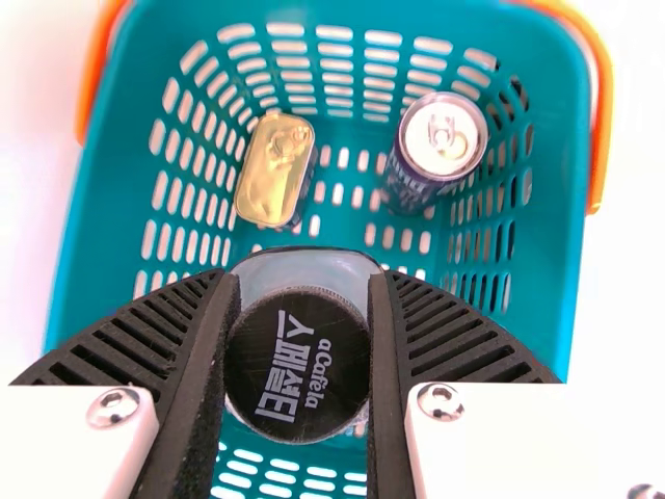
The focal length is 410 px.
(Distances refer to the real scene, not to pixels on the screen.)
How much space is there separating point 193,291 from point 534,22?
0.749 feet

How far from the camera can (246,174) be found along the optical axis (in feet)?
1.19

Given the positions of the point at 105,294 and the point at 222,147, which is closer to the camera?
the point at 105,294

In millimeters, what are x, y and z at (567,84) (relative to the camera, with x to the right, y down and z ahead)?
(122, -82, 209)

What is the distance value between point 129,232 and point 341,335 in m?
0.19

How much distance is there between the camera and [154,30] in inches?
9.20

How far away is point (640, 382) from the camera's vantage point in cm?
26.2

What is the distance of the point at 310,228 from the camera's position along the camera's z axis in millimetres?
405

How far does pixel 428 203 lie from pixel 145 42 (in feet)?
0.73

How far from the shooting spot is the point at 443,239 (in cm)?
38.0

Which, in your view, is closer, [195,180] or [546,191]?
[546,191]

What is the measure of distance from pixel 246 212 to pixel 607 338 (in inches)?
11.38

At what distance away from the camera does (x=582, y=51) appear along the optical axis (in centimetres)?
20.5

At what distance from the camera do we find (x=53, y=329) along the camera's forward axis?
0.660ft

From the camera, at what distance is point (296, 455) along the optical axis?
0.37 metres

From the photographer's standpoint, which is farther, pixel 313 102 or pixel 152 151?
pixel 313 102

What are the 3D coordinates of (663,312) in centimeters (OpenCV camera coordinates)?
(22.0, 4.6, 26.7)

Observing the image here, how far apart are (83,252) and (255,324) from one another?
153 millimetres

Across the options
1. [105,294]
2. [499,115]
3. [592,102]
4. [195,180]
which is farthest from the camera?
[195,180]

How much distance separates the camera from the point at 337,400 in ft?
0.35

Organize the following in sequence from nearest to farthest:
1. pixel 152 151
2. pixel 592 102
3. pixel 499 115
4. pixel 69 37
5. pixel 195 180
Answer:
pixel 592 102, pixel 152 151, pixel 499 115, pixel 195 180, pixel 69 37

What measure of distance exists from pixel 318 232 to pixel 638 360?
27.2 cm

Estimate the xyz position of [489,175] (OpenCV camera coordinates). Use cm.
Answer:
(11.5, -5.0, 29.5)
